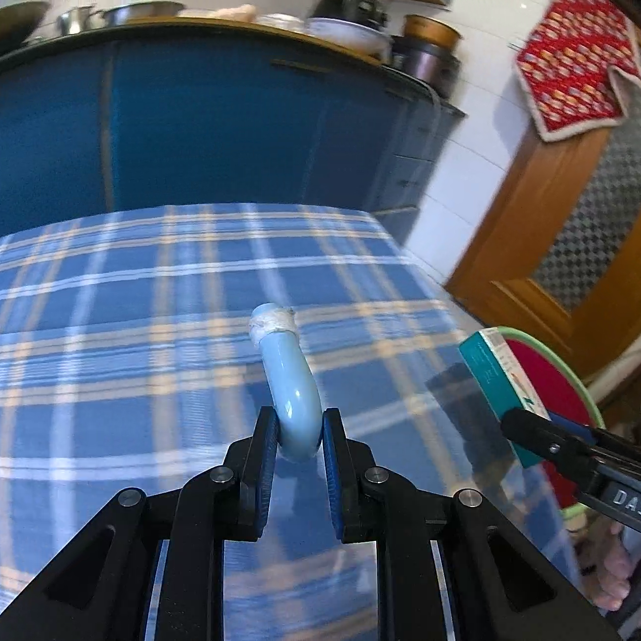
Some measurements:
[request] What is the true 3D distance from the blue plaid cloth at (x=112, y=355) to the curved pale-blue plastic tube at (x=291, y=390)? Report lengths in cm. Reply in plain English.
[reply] 12.5cm or so.
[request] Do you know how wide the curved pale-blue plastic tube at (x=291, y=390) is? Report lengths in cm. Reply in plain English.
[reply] Maybe 1.8cm.
